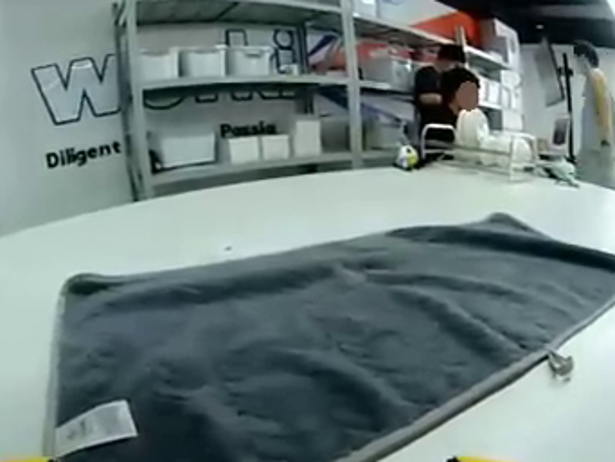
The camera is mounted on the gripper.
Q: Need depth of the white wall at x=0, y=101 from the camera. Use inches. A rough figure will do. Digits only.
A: 72
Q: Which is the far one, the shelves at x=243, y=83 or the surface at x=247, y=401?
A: shelves at x=243, y=83
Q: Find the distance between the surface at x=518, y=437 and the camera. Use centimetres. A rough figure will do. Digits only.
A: 18
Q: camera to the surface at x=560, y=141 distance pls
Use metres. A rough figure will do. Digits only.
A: 2.01
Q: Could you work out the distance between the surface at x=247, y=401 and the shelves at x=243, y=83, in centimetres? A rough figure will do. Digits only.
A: 254
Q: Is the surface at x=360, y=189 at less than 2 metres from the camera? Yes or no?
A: Yes.
